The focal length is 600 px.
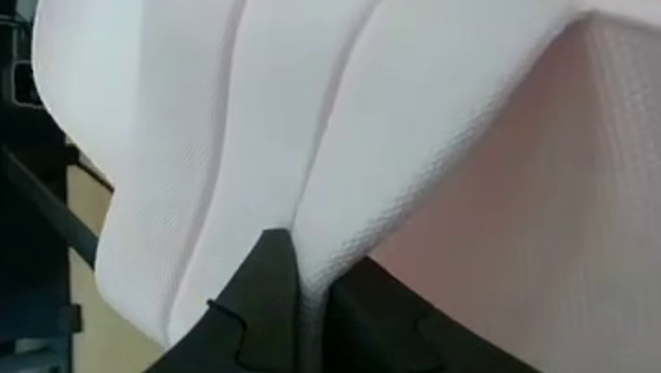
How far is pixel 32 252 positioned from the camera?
802 millimetres

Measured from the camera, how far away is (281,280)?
0.271 ft

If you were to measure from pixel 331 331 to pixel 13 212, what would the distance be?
839mm

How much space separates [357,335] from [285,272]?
0.64 inches

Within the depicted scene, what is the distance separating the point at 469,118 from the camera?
3.51 inches

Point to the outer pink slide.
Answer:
(423, 113)

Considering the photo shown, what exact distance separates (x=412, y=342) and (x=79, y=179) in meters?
0.520

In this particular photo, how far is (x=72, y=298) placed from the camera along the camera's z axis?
53.1 cm

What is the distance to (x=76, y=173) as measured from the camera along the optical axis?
0.532 metres

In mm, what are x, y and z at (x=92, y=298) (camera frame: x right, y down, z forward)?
(-211, 100, 510)

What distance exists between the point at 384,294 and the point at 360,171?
0.022 metres

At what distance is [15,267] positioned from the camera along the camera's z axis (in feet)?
2.567

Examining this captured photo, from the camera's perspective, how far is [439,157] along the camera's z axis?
0.089 m

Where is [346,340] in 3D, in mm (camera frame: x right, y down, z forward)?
(2, 20, 79)

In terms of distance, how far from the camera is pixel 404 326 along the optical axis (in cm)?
7.1
